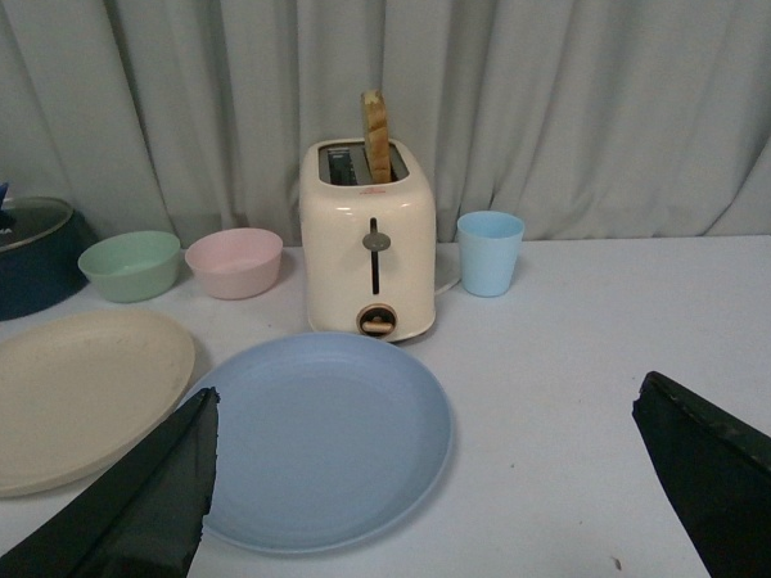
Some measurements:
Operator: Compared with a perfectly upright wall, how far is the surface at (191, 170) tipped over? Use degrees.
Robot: ~3°
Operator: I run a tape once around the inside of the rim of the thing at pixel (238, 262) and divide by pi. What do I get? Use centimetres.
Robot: ~10.3 cm
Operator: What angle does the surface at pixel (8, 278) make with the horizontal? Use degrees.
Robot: ~85°
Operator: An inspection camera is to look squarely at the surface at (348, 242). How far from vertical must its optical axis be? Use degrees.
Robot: ~83°
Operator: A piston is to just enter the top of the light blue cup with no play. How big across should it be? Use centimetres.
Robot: ~7.1 cm
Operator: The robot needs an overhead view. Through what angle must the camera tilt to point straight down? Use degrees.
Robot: ~57°
